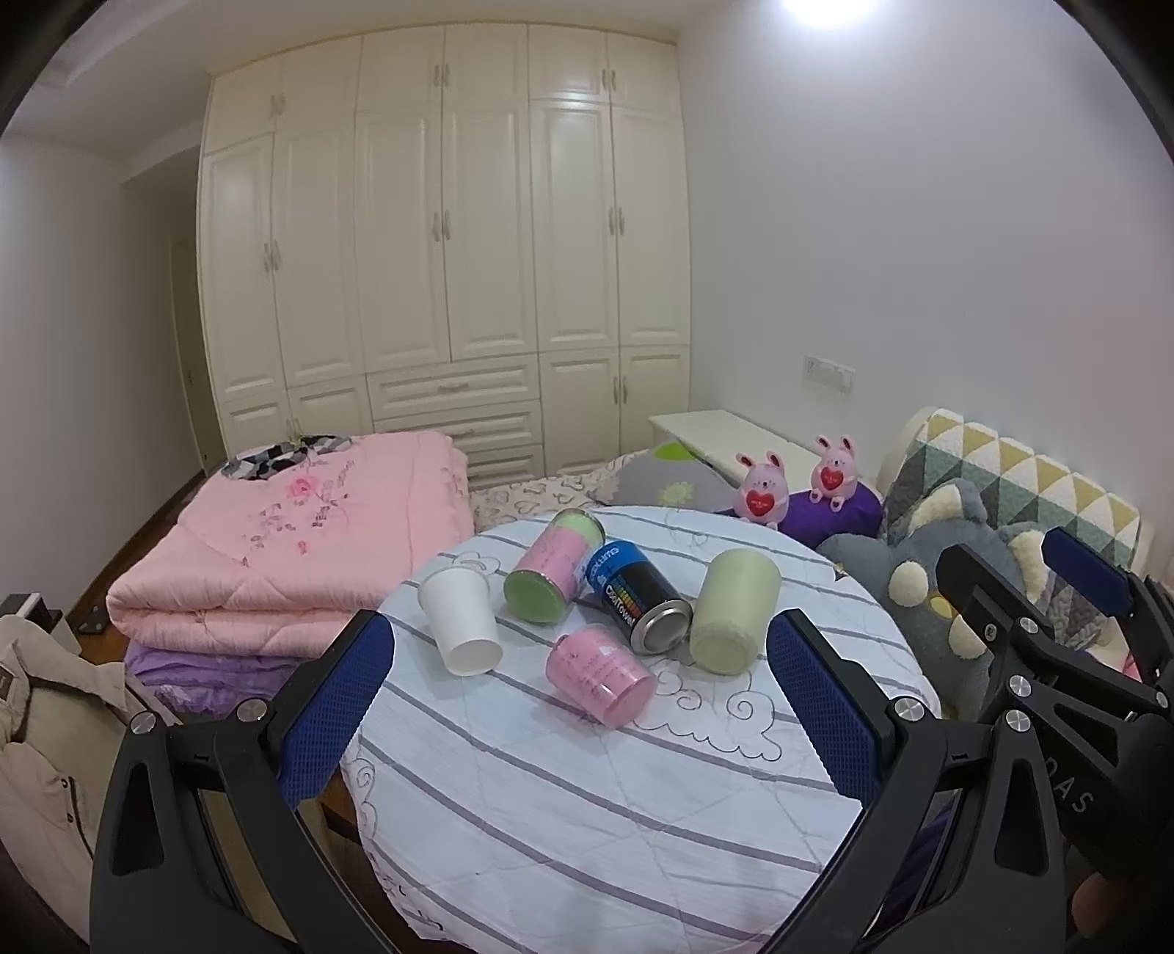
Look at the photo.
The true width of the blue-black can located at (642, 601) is 0.060 meters.
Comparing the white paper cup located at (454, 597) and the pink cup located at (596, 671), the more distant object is the white paper cup.
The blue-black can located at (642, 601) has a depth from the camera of 0.381 meters.
